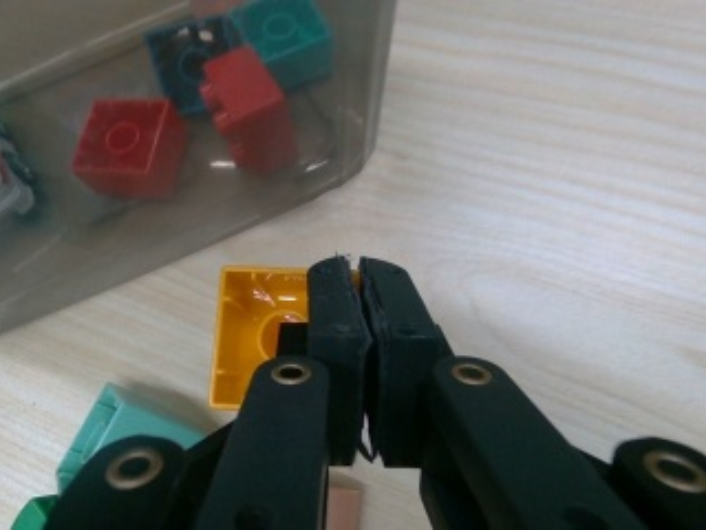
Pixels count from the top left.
more distant of the spot at (508, 113) / the spot at (444, 495): The spot at (508, 113).
measured depth of the spot at (148, 303): 6.8 inches.
distance camera to the spot at (281, 224): 7.1 inches.
lens-to-spot at (413, 347) distance: 3.1 inches.
the spot at (177, 73) z distance from camera: 6.9 inches.
